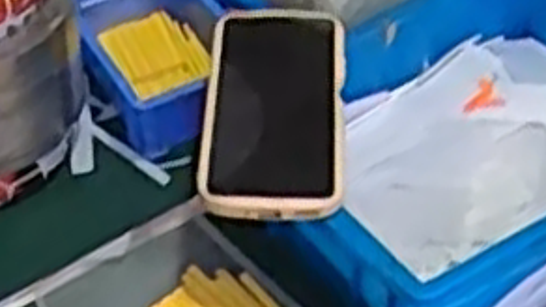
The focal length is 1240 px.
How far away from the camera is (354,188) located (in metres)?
0.791

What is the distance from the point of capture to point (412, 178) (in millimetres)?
796

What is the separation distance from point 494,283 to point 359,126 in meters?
0.195

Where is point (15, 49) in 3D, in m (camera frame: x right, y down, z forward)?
(-0.155, -0.063, 0.741)

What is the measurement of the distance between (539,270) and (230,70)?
0.220 metres

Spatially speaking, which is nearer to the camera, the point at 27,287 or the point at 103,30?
the point at 27,287

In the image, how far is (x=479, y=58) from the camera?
866 millimetres

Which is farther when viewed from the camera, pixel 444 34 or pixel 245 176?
pixel 444 34

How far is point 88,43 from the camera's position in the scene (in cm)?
88.6

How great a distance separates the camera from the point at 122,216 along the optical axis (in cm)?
80.7

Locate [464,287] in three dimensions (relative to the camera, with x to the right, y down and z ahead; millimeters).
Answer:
(101, 70, 671)

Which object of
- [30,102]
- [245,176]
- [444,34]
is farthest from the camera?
[444,34]

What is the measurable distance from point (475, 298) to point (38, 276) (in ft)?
0.901

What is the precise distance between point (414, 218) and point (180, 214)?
0.150 m

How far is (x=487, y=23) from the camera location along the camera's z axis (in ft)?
2.882

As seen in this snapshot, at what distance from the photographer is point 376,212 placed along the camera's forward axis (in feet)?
2.538

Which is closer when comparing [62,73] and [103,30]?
[62,73]

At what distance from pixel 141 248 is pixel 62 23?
0.496 ft

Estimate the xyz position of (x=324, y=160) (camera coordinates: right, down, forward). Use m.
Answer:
(0.029, 0.004, 0.708)

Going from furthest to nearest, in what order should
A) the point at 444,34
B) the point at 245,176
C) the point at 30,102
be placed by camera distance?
the point at 444,34 > the point at 30,102 > the point at 245,176

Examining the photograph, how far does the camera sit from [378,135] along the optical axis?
2.733ft

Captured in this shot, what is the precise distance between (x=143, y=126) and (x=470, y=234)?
8.75 inches

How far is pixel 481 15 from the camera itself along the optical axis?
0.874 meters
